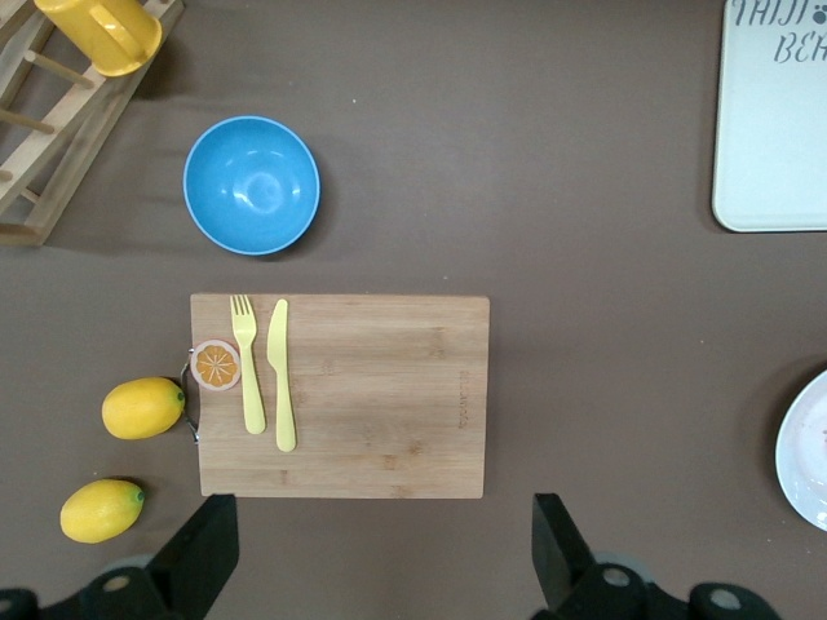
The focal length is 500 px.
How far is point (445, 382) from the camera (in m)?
0.567
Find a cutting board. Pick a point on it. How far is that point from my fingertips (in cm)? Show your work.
Where the fingertips would meet: pixel (386, 505), depth ≈ 16.4 cm
Cutting board: pixel (389, 368), depth ≈ 56.3 cm
Forward = object depth − fingertip depth = 56.3 − 16.4 = 39.9 cm
Right of the fingertips ≈ -2.1 cm
Down from the fingertips ≈ -0.3 cm
Total distance = √(forward² + right² + down²) = √(39.9² + (-2.1)² + (-0.3)²) = 40.0 cm
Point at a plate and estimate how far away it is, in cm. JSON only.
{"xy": [803, 435], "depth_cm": 58.5}
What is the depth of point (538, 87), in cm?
53.4
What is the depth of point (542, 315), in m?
0.568
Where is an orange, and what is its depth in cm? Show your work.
Position in the image: (216, 364)
Edges: (215, 340), (215, 390)
Apparent span = 390 − 340 = 50 px
Actual span ≈ 5.7 cm
Distance from the camera = focal length × actual span ÷ apparent span = 500 × 5.7 ÷ 50 = 57.0 cm
